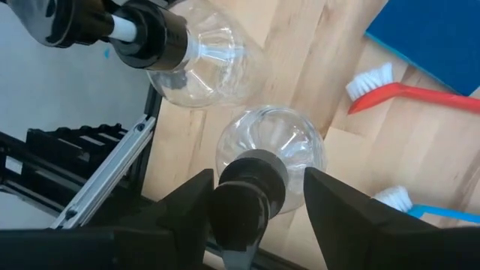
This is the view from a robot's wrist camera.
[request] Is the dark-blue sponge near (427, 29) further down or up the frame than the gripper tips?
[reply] up
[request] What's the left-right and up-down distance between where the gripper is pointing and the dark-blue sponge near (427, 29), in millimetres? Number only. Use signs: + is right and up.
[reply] 154, 69
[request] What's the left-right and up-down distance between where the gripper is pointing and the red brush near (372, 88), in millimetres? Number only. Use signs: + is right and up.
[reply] 105, 21
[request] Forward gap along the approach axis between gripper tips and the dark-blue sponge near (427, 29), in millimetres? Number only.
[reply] 133
